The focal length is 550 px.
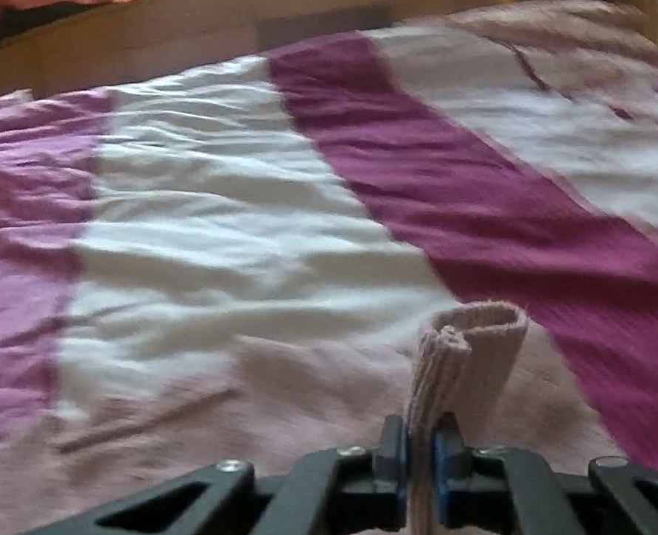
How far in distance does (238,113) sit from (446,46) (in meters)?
0.369

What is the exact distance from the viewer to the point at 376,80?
2.803ft

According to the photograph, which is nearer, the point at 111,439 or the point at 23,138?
the point at 111,439

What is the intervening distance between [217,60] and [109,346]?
1961 millimetres

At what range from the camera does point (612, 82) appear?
787mm

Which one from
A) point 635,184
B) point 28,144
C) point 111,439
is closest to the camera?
point 111,439

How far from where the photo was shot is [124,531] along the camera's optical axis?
6.9 centimetres

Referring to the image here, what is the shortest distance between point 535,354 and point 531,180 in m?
0.280

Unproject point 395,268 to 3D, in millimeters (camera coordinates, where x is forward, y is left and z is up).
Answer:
(399, -48, -1)

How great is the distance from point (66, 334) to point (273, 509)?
14.91 inches

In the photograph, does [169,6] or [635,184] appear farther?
[169,6]

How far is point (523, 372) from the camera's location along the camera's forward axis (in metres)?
0.272

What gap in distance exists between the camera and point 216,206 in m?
0.564

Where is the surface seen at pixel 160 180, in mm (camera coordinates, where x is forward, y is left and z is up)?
(641, 207, 106)

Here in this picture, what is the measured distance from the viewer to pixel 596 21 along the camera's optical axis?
0.965m

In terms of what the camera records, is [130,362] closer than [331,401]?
No

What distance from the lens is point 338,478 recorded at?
0.308 feet

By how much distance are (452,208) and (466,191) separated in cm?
4.5

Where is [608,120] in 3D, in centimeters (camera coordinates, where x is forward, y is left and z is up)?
(62.9, -35.5, 19.7)

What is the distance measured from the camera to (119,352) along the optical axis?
1.213 feet

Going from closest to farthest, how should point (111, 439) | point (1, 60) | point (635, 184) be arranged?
point (111, 439), point (635, 184), point (1, 60)

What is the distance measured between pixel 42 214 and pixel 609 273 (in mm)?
628

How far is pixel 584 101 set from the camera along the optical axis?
2.345ft
